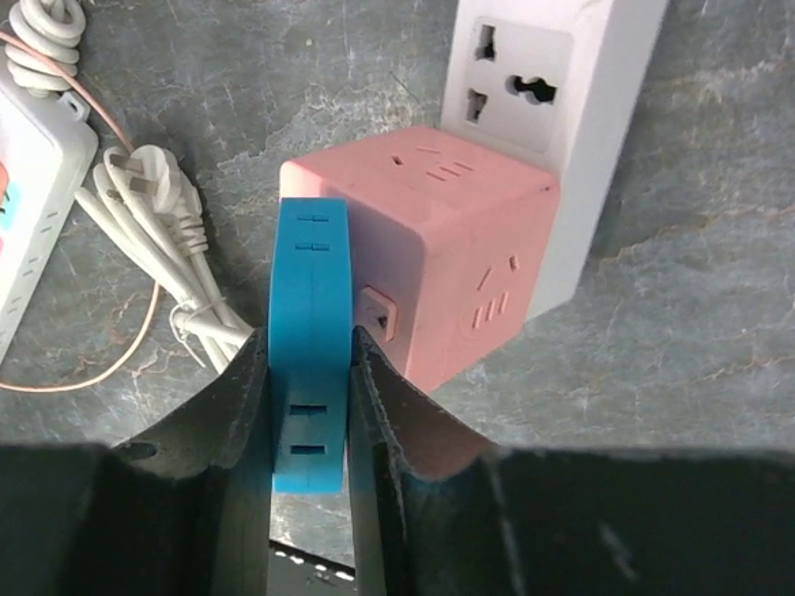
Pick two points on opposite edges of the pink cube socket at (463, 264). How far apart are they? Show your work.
Real size ≈ 7.6 cm
Edge pixels: (386, 133), (508, 340)
Apparent size = √((508 - 386)² + (340 - 133)²) = 240 px
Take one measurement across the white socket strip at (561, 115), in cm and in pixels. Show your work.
Real size ≈ 5.8 cm
Edge pixels: (448, 79), (623, 135)
Apparent size = √((623 - 448)² + (135 - 79)²) = 184 px
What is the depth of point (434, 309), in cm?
15.3
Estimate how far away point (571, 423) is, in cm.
25.6
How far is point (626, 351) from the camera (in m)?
0.233
